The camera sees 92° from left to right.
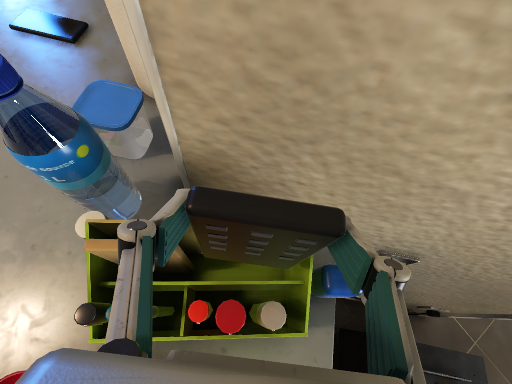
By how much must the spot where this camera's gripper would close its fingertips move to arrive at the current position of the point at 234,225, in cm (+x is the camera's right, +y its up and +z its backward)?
(-1.8, 0.2, 1.9)

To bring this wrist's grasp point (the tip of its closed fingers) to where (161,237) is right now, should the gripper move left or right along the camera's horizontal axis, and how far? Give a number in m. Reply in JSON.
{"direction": "left", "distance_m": 0.052}

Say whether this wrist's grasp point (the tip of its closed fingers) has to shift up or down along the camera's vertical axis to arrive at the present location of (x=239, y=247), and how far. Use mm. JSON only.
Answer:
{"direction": "down", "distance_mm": 24}

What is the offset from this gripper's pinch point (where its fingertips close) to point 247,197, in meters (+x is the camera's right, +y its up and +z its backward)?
(-0.010, 0.019, 0.022)

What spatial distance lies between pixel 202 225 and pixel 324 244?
0.08 m

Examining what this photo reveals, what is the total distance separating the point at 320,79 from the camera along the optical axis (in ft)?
0.63

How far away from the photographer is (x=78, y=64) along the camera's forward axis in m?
0.56

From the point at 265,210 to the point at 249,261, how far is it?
4.93 inches

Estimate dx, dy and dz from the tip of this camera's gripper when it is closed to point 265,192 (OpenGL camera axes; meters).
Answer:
(0.011, 0.022, -0.216)

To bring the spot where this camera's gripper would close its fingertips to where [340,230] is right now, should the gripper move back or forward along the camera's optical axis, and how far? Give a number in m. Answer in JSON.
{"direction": "back", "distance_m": 0.024}

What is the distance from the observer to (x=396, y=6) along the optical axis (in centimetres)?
14.2

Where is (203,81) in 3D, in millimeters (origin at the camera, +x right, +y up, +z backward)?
(-46, 97, -217)

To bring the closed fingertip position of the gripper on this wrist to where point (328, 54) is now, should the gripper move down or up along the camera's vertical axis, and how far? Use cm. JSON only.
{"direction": "up", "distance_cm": 12.0}

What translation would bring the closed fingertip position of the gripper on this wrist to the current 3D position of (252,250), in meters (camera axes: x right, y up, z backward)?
(-0.007, -0.027, -0.037)

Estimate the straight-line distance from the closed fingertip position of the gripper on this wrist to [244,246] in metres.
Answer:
0.04

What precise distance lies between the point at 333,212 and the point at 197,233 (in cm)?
9.7

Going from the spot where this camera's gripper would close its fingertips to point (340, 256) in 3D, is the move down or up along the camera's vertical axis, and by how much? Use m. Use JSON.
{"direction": "down", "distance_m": 0.018}

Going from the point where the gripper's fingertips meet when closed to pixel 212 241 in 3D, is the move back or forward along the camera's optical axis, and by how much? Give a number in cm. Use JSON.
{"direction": "forward", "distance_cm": 2.1}

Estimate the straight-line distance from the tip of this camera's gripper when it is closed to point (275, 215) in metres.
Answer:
0.03

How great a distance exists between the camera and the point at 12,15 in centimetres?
60.8
